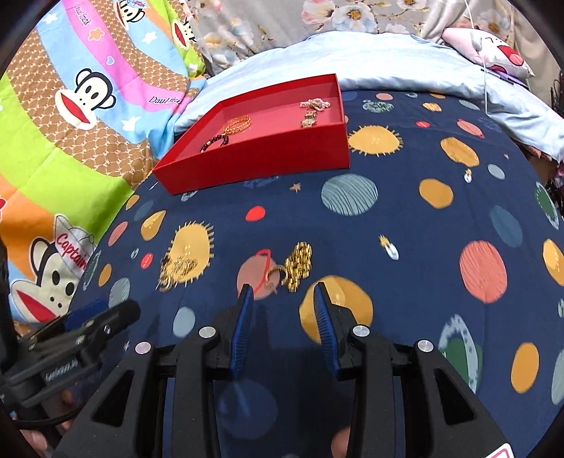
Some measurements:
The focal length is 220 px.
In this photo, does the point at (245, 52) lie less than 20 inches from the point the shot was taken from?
no
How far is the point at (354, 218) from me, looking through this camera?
6.5 inches.
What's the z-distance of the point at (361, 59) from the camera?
Around 16.5 inches.
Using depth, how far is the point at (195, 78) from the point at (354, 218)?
About 37.2 inches, straight-line.
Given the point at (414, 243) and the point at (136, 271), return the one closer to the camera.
The point at (414, 243), by the look of it.
